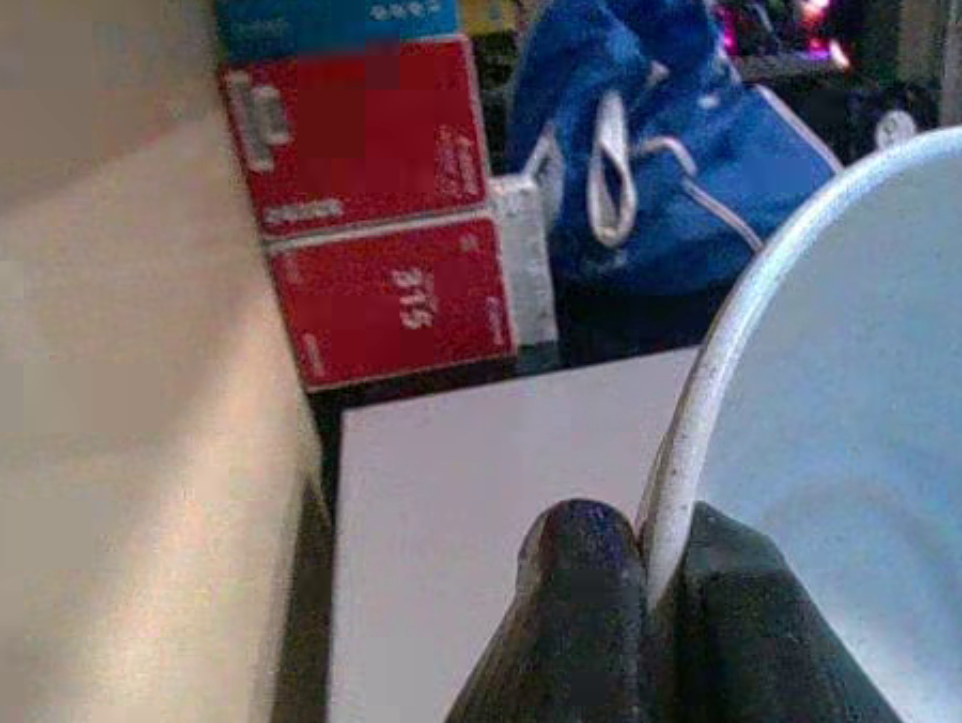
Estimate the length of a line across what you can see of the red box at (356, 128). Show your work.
True size ~ 9.8 cm
Edge pixels: (344, 54), (371, 220)
Size in pixels = sqrt((371 - 344)**2 + (220 - 54)**2) = 168 px
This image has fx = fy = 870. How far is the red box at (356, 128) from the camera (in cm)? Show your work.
Depth = focal length * true size / size in pixels = 870 * 9.8 / 168 = 50.8 cm
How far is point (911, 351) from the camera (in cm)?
13.8
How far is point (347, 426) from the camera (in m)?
0.537
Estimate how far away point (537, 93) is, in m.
0.661
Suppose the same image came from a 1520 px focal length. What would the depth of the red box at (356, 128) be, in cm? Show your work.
Depth = focal length * true size / size in pixels = 1520 * 9.8 / 168 = 88.7 cm
